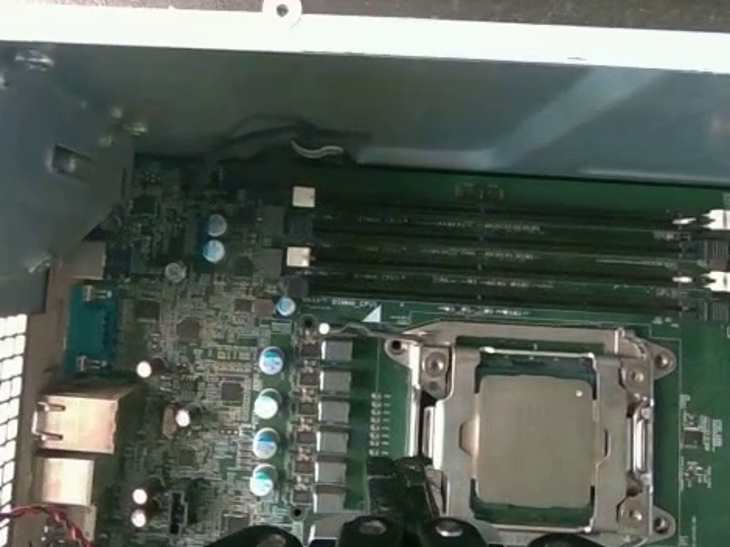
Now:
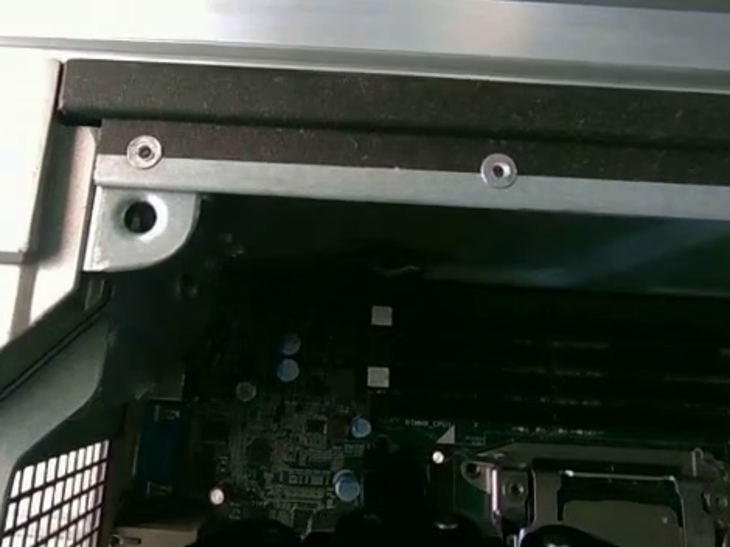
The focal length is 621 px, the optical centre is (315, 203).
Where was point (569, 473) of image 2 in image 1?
[489, 350]
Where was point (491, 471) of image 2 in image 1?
[414, 348]
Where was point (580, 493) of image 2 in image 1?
[498, 368]
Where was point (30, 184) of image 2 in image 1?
out of view
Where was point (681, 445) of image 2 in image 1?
[605, 324]
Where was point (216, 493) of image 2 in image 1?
[143, 366]
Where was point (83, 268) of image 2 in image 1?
out of view
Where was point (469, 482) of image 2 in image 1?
[393, 358]
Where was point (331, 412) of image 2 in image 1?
[259, 292]
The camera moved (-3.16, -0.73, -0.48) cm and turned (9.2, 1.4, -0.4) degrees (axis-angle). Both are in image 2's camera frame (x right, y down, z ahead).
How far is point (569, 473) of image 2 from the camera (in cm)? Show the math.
In image 1: (489, 350)
Lens distortion: small
With the camera's turn undone = (489, 350) rotated by (-9.2, -1.4, 0.4) degrees = (480, 460)
Parallax in x = 480 − 569 = -89 px
Pixels from centre = 480 − 315 = 165 px
Depth = (focal length × move right − pixels from centre × move ahead) ÷ parallax = (621 × (-3.16) − 165 × (-0.48)) ÷ (-89) = (-1962.36 − (-79.2)) ÷ (-89) = -1883.16 ÷ (-89) = 21.2 cm
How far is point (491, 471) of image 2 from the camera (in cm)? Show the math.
In image 1: (414, 348)
Lens distortion: small
With the camera's turn undone = (414, 348) rotated by (-9.2, -1.4, 0.4) degrees = (402, 458)
Parallax in x = 402 − 491 = -89 px
Pixels from centre = 402 − 315 = 87 px
Depth = (focal length × move right − pixels from centre × move ahead) ÷ parallax = (621 × (-3.16) − 87 × (-0.48)) ÷ (-89) = (-1962.36 − (-41.76)) ÷ (-89) = -1920.6 ÷ (-89) = 21.6 cm
